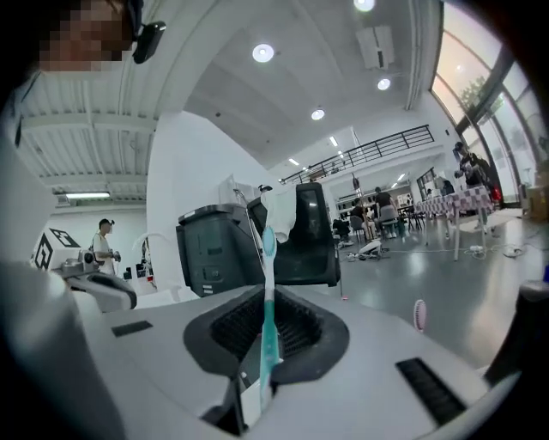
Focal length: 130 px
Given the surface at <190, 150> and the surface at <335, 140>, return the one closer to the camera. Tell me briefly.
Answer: The surface at <190, 150> is in front.
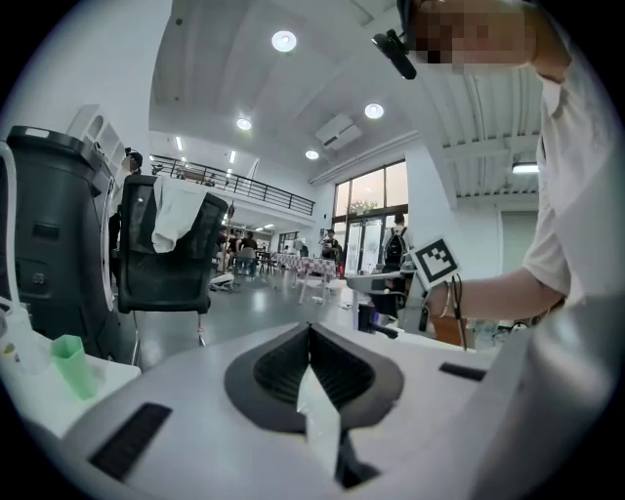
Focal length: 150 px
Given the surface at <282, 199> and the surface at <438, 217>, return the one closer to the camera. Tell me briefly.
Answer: The surface at <438, 217> is in front.
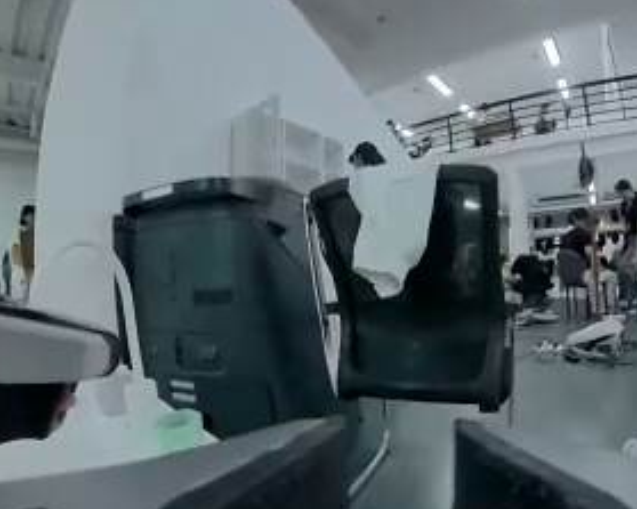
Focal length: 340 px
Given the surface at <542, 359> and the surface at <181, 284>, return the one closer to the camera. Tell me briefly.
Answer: The surface at <181, 284> is in front.
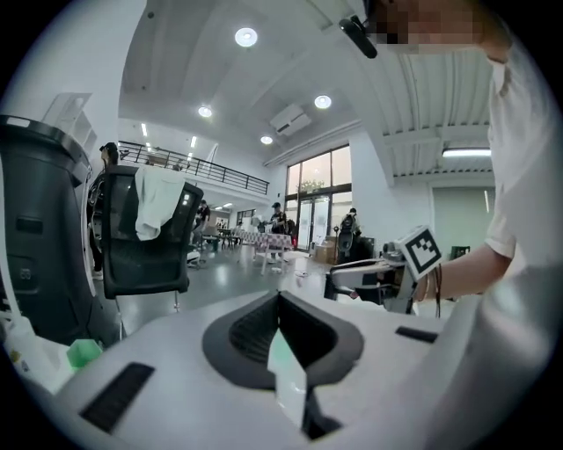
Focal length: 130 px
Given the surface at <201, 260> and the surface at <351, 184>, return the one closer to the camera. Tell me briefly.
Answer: The surface at <201, 260> is in front.
